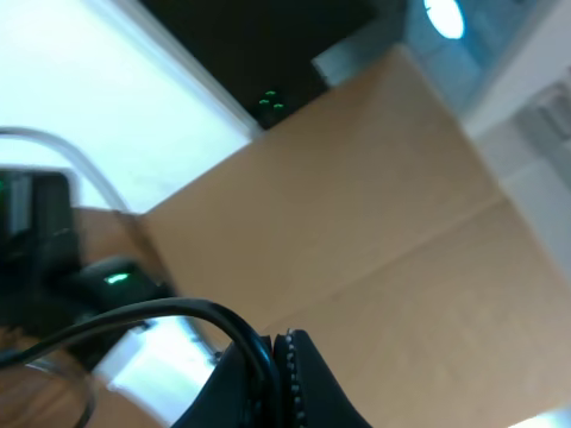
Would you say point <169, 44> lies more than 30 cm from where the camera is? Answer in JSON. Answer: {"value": true}
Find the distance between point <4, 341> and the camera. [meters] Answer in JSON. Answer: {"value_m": 0.490}
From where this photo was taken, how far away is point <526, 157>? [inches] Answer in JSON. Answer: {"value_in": 123.7}
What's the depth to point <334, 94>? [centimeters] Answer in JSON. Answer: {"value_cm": 90.9}
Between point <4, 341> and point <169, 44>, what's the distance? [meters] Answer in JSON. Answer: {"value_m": 0.465}
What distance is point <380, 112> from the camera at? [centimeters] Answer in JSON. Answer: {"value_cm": 87.9}
